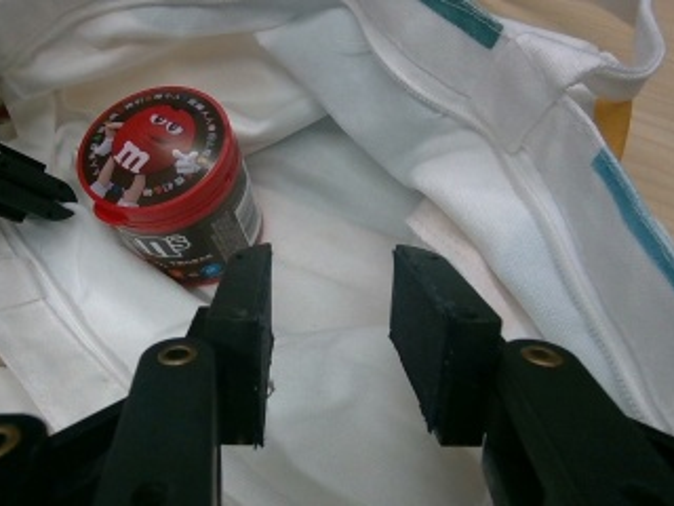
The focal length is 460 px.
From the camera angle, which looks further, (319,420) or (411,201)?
(411,201)

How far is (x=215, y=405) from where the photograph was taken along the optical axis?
0.194 feet

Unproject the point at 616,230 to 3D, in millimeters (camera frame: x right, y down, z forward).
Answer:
(76, -6, 132)

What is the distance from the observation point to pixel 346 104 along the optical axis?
0.687 feet

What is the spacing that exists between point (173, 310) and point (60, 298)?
55mm

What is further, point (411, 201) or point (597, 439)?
point (411, 201)

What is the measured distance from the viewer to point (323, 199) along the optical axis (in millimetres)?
250

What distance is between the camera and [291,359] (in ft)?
0.562

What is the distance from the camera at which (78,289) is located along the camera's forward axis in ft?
0.679

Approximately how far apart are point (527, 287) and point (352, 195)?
12.0 centimetres

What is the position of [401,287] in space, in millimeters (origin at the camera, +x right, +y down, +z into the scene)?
(14, 8, 106)

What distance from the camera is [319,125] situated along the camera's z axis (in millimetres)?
270

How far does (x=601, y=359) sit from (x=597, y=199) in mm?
47

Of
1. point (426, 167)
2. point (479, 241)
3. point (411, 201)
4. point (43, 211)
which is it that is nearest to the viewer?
point (479, 241)

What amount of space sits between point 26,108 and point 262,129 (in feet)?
0.440

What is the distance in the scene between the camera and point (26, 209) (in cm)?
20.3

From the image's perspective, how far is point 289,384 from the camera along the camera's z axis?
0.165 metres

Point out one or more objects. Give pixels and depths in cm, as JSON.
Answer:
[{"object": "white cloth", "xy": [327, 306], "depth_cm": 22.3}]
